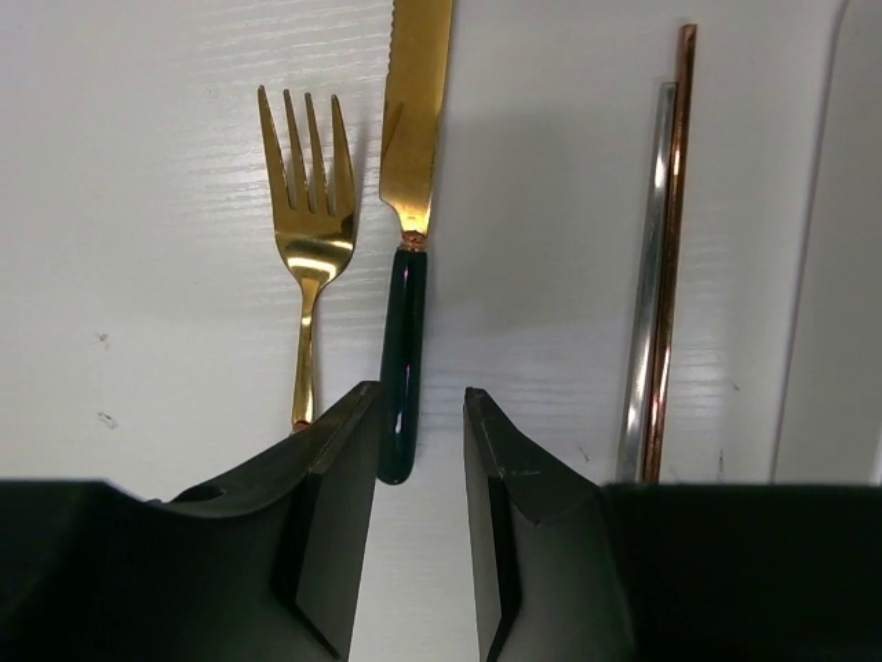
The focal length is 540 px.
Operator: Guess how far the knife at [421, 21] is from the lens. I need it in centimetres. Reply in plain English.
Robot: The depth of the knife at [421, 21] is 13.2 centimetres.
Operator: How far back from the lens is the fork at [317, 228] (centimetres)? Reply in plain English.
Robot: Looking through the camera, the fork at [317, 228] is about 15.6 centimetres away.
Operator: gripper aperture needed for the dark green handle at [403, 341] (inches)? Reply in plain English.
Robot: The width of the dark green handle at [403, 341] is 0.5 inches.
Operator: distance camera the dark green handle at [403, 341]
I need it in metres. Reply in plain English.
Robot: The dark green handle at [403, 341] has a depth from the camera of 0.163 metres.
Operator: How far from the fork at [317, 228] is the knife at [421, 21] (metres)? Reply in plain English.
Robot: From the knife at [421, 21] to the fork at [317, 228] it is 0.060 metres.
